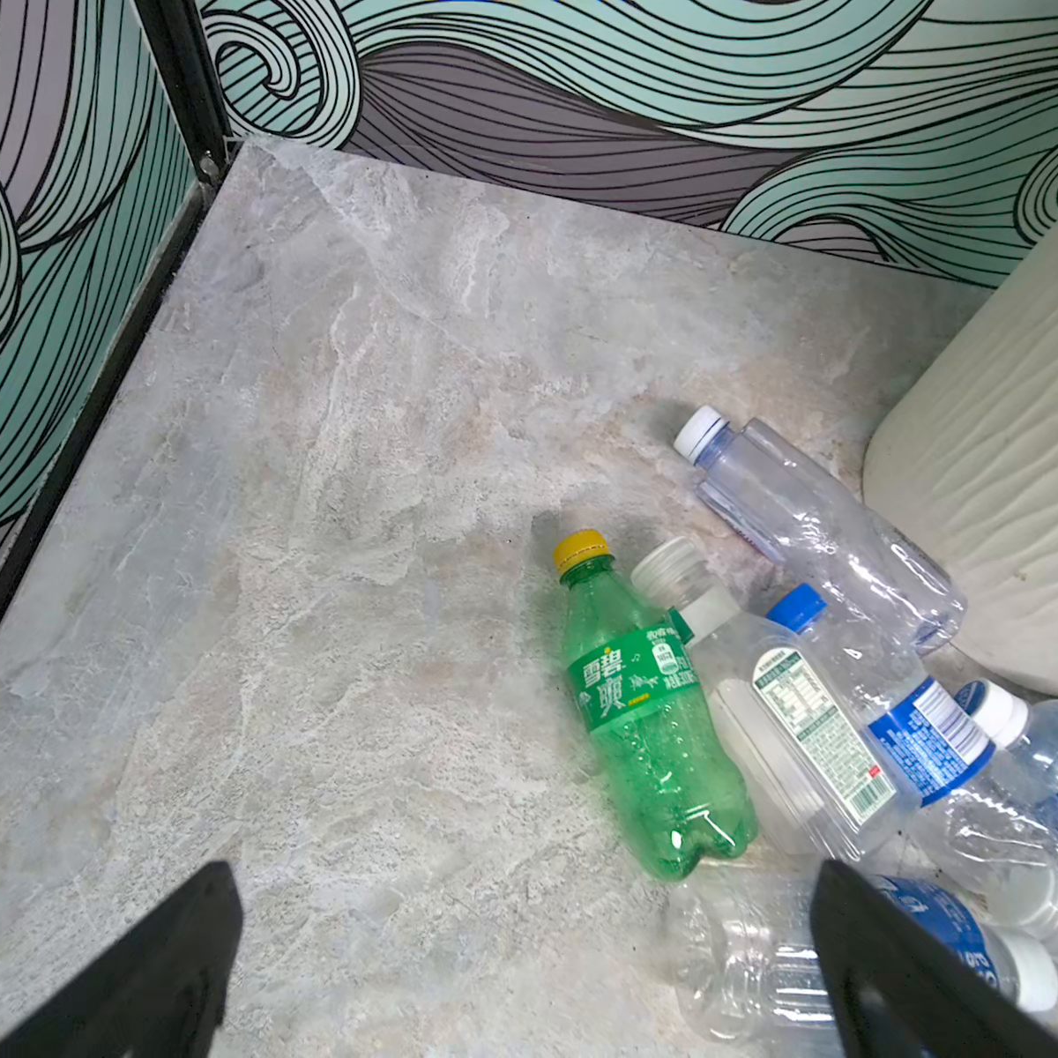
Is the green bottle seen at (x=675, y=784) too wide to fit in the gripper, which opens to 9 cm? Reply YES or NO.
NO

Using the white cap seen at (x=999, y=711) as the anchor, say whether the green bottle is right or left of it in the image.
left

